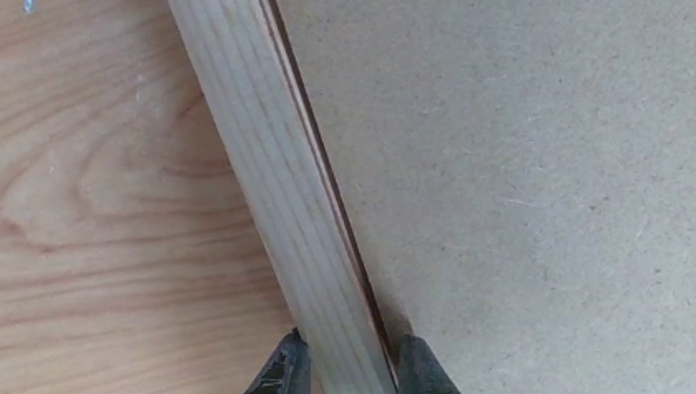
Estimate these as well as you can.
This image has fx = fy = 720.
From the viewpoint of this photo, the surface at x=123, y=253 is 14.5 centimeters away.
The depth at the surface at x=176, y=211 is 14.3 centimeters.
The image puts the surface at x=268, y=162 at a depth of 13.8 centimeters.
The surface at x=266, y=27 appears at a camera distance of 13.0 centimeters.
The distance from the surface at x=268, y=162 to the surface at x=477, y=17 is 4.7 centimeters.
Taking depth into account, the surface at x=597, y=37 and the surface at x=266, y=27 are 6.1 centimeters apart.
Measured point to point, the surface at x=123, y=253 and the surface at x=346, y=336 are 4.9 centimeters apart.
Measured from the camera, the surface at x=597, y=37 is 13.7 centimeters away.
